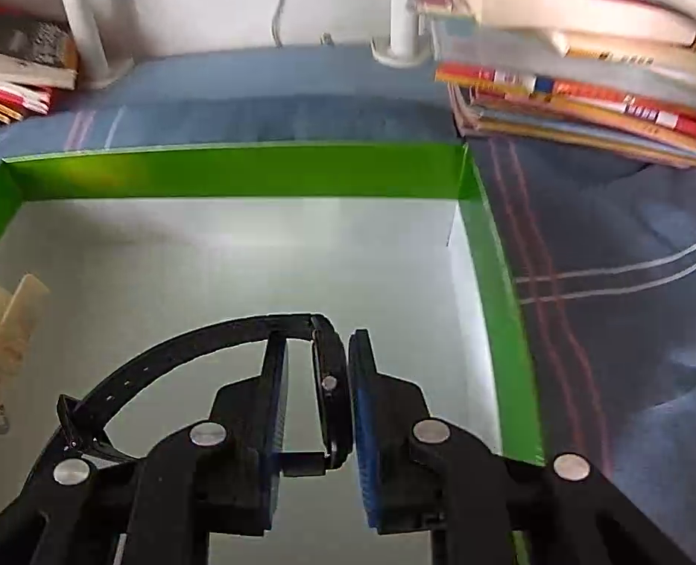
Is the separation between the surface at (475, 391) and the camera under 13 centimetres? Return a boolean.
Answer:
false
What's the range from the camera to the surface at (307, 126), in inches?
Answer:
Close to 13.1 inches.
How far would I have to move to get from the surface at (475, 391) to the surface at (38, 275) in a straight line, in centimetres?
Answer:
It's about 26.7 centimetres.
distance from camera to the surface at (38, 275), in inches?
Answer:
Maybe 9.8 inches.
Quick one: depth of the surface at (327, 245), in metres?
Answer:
It's roughly 0.259 metres from the lens.
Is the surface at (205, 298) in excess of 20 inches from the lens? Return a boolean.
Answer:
false
